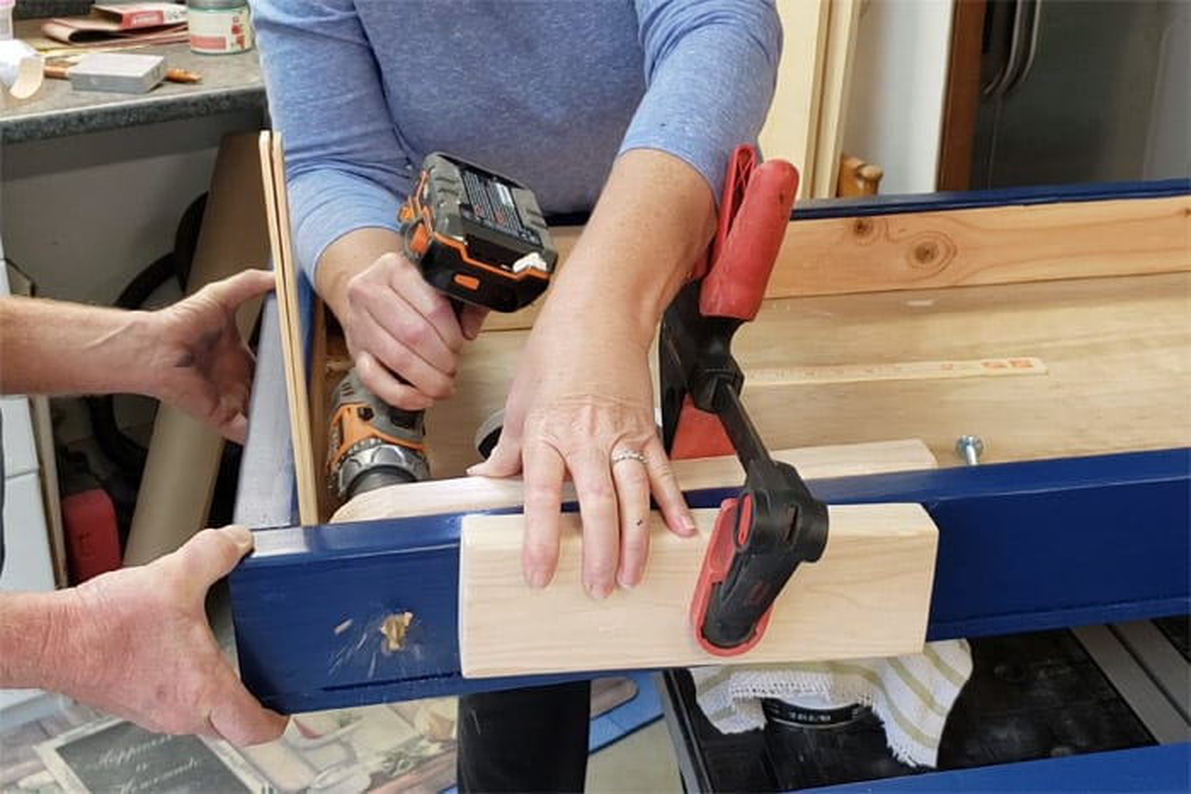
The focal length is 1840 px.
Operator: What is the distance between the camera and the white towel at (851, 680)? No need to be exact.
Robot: 1.3m
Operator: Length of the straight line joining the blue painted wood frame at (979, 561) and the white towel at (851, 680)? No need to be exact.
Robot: 0.3m
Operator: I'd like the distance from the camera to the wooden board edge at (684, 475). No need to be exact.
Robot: 1.1m
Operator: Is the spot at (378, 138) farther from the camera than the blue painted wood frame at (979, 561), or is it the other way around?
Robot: the spot at (378, 138)
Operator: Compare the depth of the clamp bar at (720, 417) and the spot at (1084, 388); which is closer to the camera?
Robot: the clamp bar at (720, 417)
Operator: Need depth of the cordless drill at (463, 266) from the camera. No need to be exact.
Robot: 1.1m
